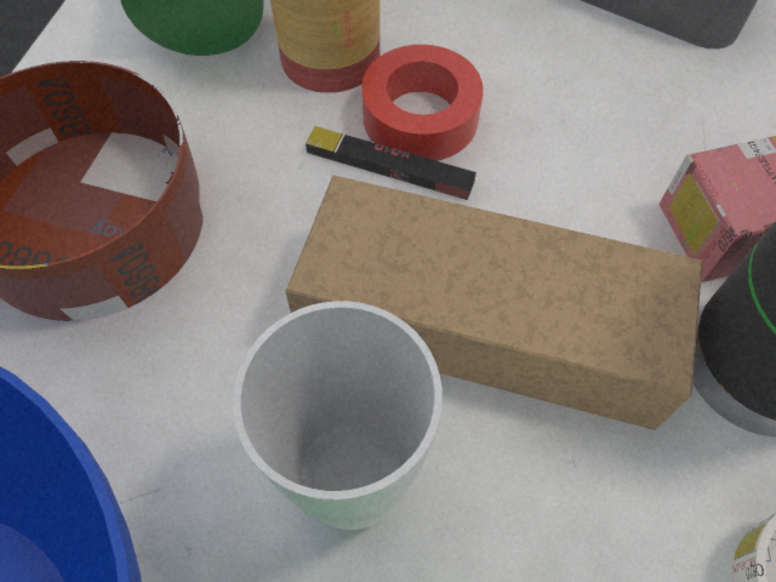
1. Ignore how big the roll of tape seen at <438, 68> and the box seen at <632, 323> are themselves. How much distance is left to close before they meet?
4.3 cm
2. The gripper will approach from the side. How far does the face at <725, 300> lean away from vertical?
0 deg
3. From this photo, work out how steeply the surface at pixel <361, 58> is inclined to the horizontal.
89 deg
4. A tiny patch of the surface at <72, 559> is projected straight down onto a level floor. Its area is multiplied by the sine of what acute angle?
43 deg
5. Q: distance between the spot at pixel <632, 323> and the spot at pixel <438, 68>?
15.3 cm
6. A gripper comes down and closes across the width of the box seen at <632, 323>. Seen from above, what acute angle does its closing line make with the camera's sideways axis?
74 deg
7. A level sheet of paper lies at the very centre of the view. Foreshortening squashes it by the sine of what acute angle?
61 deg
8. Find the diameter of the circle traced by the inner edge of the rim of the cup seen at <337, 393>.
4.9 cm
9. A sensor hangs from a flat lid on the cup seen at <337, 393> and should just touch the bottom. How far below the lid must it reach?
7.6 cm
